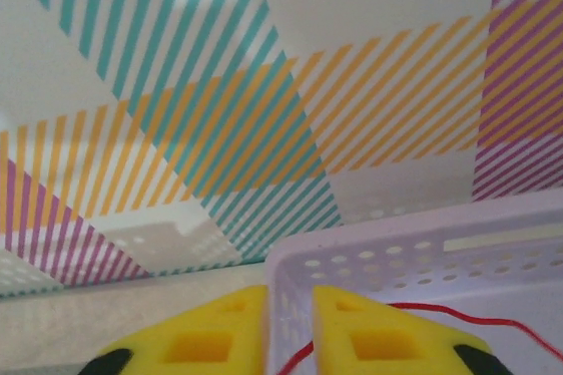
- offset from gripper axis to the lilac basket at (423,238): right by 2.7 in, down by 2.0 in
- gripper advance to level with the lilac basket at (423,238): 3.6 in
